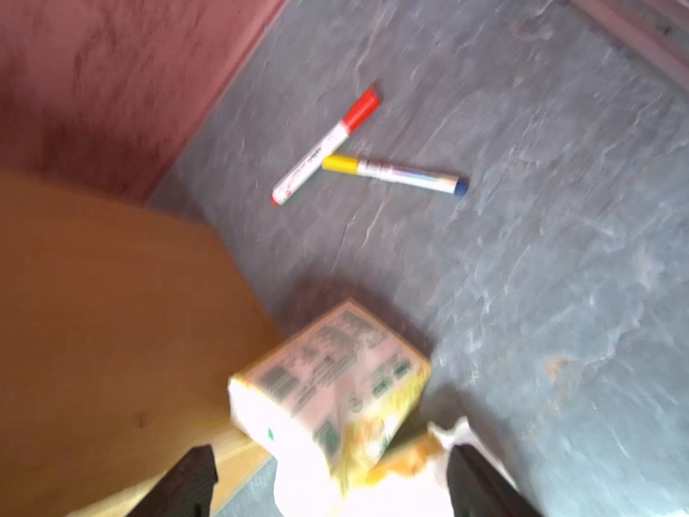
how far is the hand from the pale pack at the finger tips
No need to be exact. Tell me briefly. Something like 115 millimeters.
